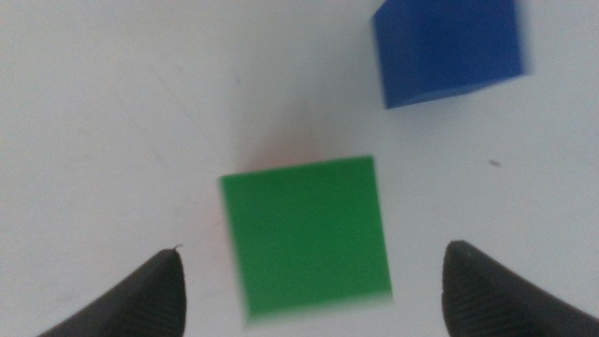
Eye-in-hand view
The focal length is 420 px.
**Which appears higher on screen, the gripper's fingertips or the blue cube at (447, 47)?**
the blue cube at (447, 47)

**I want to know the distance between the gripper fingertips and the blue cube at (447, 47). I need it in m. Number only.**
0.121

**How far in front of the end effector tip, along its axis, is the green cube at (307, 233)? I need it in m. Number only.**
0.025

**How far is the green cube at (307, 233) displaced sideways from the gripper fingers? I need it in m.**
left by 0.002

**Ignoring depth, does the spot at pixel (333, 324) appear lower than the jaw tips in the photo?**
yes

